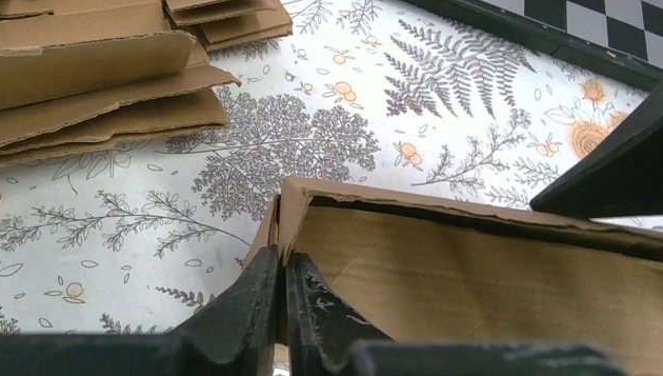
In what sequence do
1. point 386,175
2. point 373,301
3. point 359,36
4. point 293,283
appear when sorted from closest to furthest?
point 293,283 → point 373,301 → point 386,175 → point 359,36

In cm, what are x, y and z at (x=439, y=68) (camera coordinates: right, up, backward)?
(7.7, 8.6, -34.1)

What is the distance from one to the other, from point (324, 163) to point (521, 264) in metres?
0.140

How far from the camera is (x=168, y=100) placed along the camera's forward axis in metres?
0.227

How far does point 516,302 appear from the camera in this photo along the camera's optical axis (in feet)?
0.527

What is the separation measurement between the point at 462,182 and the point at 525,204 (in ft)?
0.151

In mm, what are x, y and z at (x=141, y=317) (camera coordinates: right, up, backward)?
(-94, -64, -212)

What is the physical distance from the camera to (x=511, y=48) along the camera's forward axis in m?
0.373

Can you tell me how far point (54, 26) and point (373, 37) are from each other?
0.207 metres

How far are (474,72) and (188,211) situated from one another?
234 mm

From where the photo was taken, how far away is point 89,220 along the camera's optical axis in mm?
224

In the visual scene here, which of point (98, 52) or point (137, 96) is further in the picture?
point (137, 96)

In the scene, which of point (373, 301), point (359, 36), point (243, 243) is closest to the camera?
point (373, 301)

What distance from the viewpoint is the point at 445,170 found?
304mm

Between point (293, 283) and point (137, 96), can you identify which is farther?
point (137, 96)

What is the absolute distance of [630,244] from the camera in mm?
178

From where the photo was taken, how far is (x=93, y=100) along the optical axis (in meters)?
0.208

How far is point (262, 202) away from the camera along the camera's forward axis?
0.257 m

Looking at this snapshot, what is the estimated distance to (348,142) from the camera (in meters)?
0.291

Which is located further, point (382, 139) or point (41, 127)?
point (382, 139)

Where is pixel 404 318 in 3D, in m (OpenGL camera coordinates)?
(0.023, -0.043, -0.148)

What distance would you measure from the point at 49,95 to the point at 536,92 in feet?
1.077
